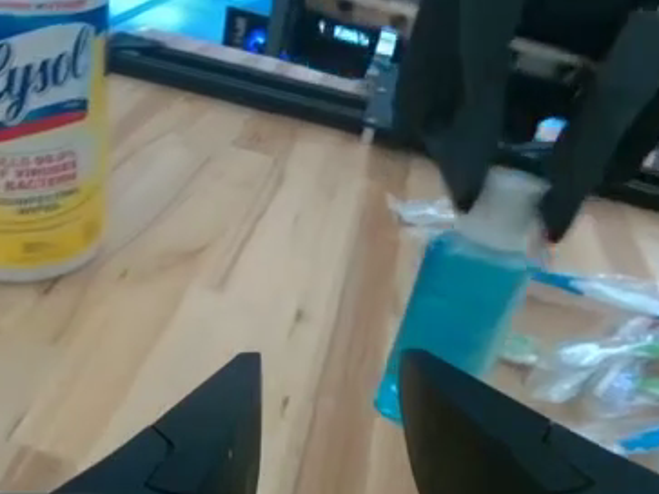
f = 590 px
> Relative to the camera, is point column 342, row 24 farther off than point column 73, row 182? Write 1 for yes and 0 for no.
0
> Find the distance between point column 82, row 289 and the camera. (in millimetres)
356 millimetres
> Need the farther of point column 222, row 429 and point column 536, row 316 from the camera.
point column 536, row 316
